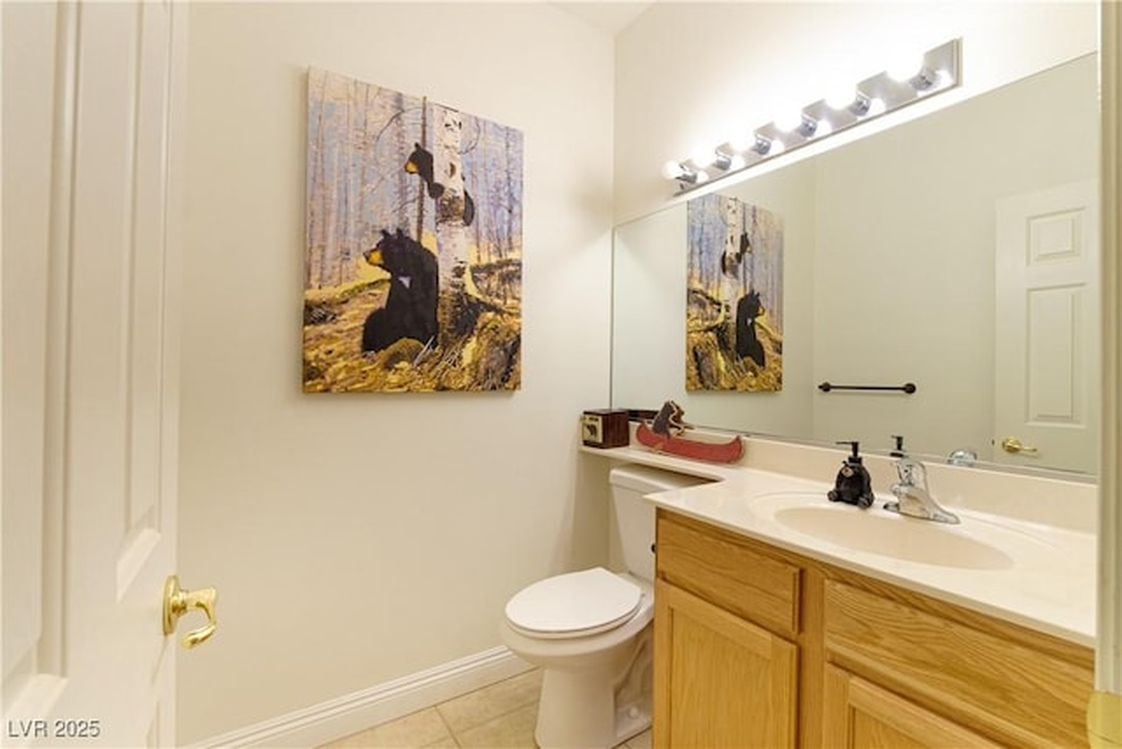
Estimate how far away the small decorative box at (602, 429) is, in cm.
199.2
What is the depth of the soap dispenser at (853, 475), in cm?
118.7
